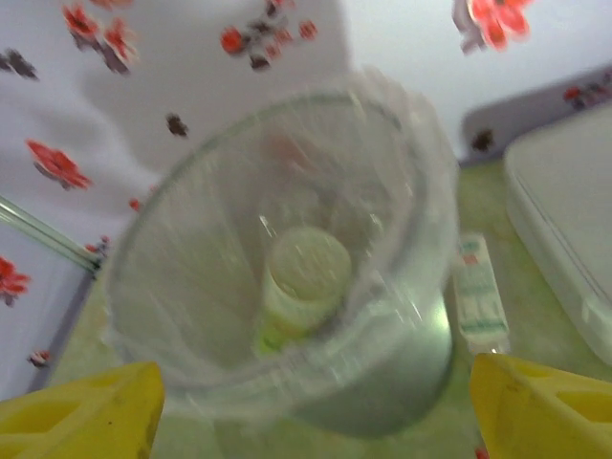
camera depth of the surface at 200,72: 50.2cm
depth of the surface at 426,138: 21.5cm
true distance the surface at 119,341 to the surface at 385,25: 42.7cm
